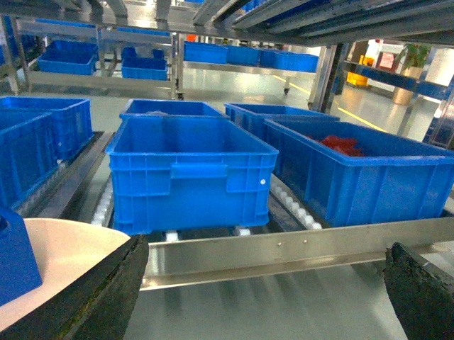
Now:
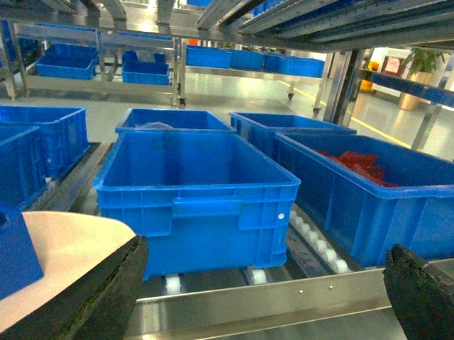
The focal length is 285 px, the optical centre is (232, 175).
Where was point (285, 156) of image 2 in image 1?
[273, 140]
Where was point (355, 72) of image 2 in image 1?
[341, 65]
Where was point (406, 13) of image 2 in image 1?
[378, 10]
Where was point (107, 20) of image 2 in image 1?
[110, 17]
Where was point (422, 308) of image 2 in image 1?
on the gripper
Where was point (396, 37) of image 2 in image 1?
[372, 31]
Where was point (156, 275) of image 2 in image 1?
[157, 230]
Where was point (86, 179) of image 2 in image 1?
[93, 161]
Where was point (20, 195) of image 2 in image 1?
[37, 172]
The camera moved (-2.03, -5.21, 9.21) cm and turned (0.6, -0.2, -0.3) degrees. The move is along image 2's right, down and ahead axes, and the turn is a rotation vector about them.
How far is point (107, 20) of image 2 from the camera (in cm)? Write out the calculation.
Same point in image 1: (110, 17)
Lens distortion: small
With the camera's turn undone = (110, 17) rotated by (-0.6, 0.2, 0.3) degrees = (113, 20)
Shift in x = 113 - 107 = 6 px, too small to triangulate
Depth by eye ~ 107.9 cm
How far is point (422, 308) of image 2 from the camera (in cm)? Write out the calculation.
Same point in image 1: it moves with the camera, so can't triangulate
Depth by eye ~ 7.8 cm
